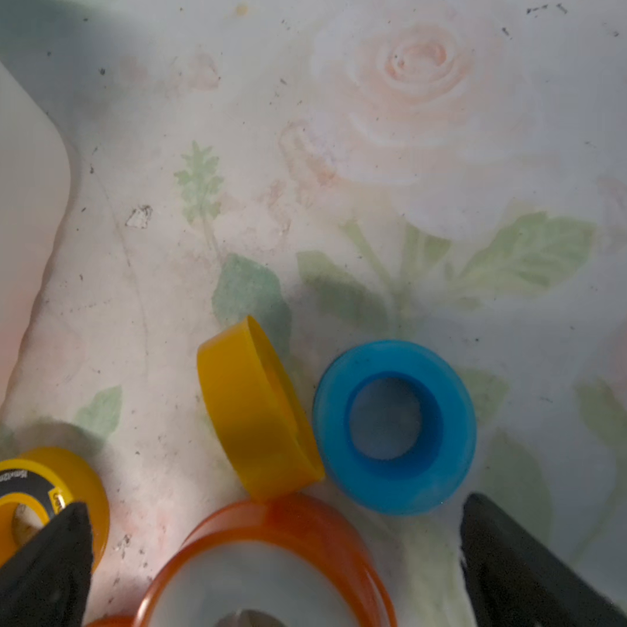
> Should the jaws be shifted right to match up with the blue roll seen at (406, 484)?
Yes
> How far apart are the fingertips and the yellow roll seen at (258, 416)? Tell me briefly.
I estimate 24 mm.
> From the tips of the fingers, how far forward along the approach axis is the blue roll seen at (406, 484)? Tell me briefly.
Roughly 30 mm ahead of the tips.
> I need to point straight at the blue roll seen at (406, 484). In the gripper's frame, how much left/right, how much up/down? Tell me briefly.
It's 47 mm to the right and 27 mm down.
